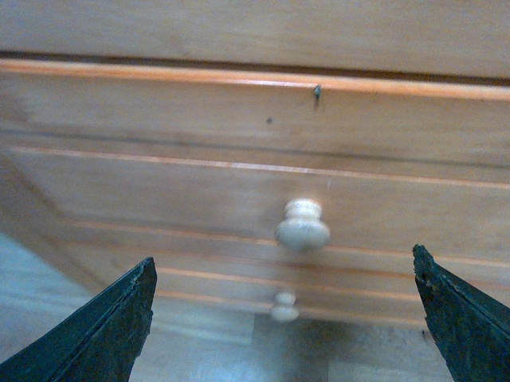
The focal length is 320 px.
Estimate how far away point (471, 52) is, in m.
0.083
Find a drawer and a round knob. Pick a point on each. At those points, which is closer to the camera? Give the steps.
Drawer: at (452, 37), depth ≈ 8.0 cm
Round knob: at (301, 232), depth ≈ 14.4 cm
Depths: 8.0 < 14.4
Closer: drawer
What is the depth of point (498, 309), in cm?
7.4
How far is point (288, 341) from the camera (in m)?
0.428
